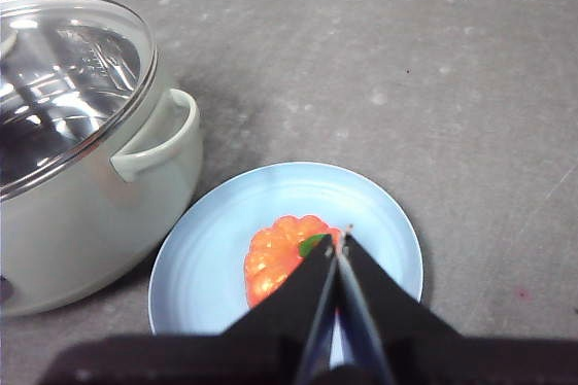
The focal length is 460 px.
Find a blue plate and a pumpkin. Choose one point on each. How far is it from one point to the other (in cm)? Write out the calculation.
Blue plate: pixel (381, 219), depth ≈ 38.2 cm
Pumpkin: pixel (276, 255), depth ≈ 31.1 cm
Gap across the image ≈ 7.8 cm
Depth gap = 38.2 − 31.1 = 7.1 cm
Total distance = √(gap across the image² + depth gap²) = √(7.8² + 7.1²) = 10.5 cm
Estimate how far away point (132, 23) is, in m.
0.38
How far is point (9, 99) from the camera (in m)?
0.42
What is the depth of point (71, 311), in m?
0.36
